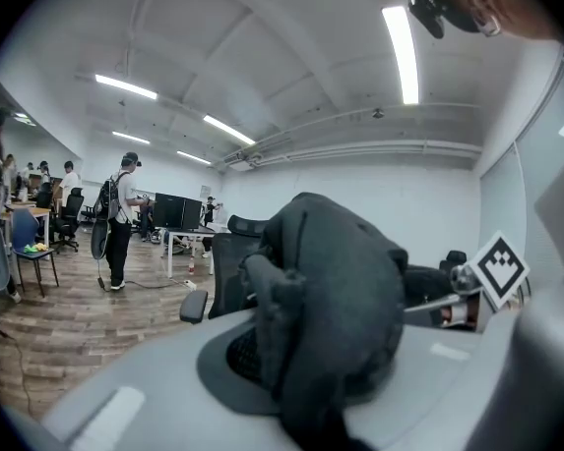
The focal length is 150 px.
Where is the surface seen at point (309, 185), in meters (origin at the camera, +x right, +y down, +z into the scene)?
(0.679, -1.006, 3.579)

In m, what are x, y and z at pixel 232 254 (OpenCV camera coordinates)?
(-0.325, 0.194, 0.944)

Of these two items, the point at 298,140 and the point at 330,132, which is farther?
the point at 298,140

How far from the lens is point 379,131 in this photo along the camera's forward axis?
94.24 inches

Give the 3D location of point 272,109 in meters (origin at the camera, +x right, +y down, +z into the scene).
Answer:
(-0.249, -2.737, 2.996)

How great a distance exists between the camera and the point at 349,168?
297.2 centimetres

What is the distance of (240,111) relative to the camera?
308.9 cm

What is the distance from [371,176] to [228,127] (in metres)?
3.052

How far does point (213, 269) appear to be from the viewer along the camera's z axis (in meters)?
2.497

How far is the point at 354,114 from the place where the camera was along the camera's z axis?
230.7 centimetres

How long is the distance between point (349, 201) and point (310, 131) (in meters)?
2.060

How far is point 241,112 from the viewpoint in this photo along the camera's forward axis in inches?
123.04

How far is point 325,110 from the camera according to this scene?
2.801m

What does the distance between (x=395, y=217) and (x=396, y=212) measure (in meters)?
0.093

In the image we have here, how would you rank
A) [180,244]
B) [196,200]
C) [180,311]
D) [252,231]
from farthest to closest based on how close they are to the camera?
1. [180,244]
2. [196,200]
3. [252,231]
4. [180,311]

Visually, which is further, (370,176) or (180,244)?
(180,244)

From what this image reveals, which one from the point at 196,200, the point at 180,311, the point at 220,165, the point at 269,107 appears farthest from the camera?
the point at 220,165

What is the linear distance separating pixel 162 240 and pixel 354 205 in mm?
4222

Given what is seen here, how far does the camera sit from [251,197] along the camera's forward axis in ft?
16.395

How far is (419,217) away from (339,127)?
258.7 centimetres

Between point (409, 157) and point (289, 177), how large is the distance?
290.7 centimetres

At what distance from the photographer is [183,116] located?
3.069m
